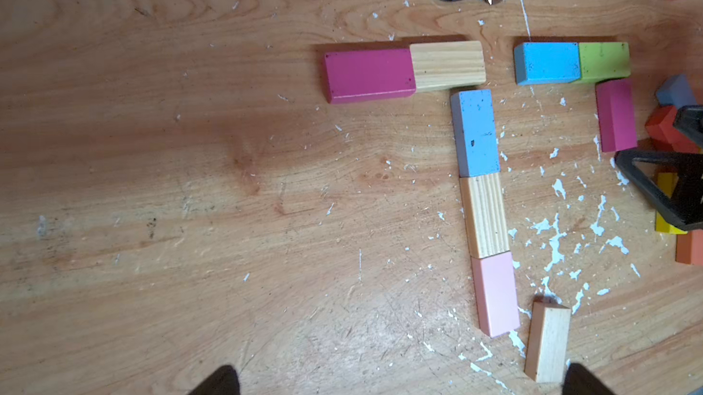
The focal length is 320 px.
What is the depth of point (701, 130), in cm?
23.3
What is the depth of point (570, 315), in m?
0.28
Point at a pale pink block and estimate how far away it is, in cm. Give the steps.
Pixel: (492, 271)
Endpoints: (491, 256), (501, 334)
Size in the image = √((501 - 491)² + (334 - 256)²) = 79 px
True size ≈ 5.9 cm
Depth = focal length · true size / size in the image = 320 · 5.9 / 79 = 23.9 cm
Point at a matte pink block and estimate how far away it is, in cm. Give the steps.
Pixel: (368, 75)
Endpoints: (327, 78), (413, 71)
Size in the image = √((413 - 327)² + (78 - 71)²) = 86 px
True size ≈ 5.9 cm
Depth = focal length · true size / size in the image = 320 · 5.9 / 86 = 22.0 cm
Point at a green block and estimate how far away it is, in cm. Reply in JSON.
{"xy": [604, 57], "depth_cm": 28.7}
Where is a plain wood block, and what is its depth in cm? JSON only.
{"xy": [483, 197], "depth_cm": 24.8}
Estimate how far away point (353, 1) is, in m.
0.23
